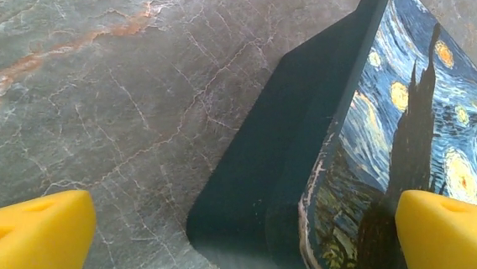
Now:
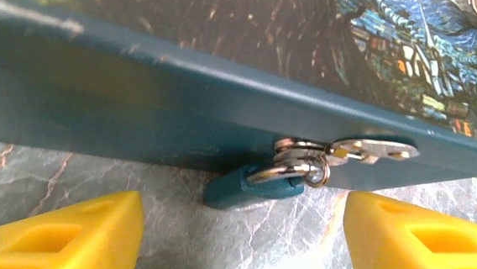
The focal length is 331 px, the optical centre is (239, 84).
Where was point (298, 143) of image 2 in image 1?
out of view
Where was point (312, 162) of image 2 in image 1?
out of view
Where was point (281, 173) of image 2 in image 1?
out of view
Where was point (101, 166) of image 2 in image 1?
out of view
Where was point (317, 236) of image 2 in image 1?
out of view
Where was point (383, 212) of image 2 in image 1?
on the gripper
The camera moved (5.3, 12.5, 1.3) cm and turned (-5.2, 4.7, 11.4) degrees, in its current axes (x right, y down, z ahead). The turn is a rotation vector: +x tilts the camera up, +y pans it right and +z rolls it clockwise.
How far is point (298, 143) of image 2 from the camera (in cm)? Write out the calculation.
In image 1: out of view, so can't triangulate
Depth ≈ 8.1 cm
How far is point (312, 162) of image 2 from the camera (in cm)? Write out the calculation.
In image 1: out of view, so can't triangulate
Depth ≈ 8.5 cm
